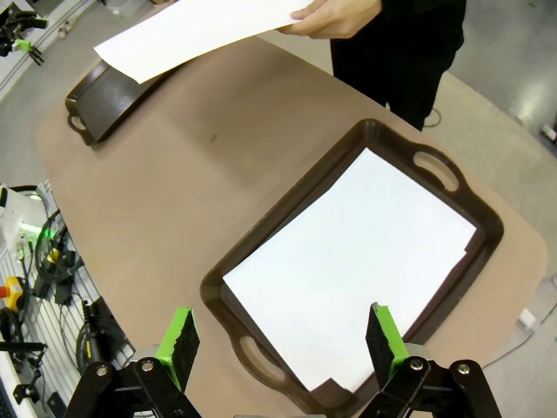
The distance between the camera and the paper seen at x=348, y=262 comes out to 44.9 cm.
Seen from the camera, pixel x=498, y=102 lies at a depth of 135.6 cm.
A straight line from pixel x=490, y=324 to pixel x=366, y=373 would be 20.0 cm long.
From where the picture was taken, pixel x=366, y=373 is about 39.5 cm away.
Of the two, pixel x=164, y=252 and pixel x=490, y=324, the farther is pixel x=164, y=252.
